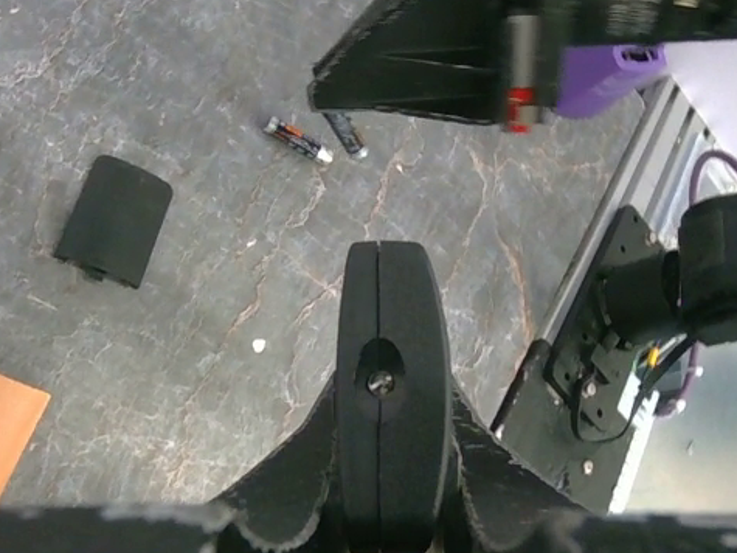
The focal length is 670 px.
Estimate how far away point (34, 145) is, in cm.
30.2
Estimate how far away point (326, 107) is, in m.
0.29
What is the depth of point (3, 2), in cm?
30.9
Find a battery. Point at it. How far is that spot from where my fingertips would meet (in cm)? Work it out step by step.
Where the fingertips would meet: at (395, 388), depth ≈ 14.9 cm
Battery: at (278, 129), depth ≈ 37.9 cm
Forward = object depth − fingertip depth = 37.9 − 14.9 = 23.0 cm
Right of the fingertips ≈ -7.0 cm
Down from the fingertips ≈ -11.6 cm
Total distance = √(forward² + right² + down²) = √(23.0² + (-7.0)² + (-11.6)²) = 26.7 cm
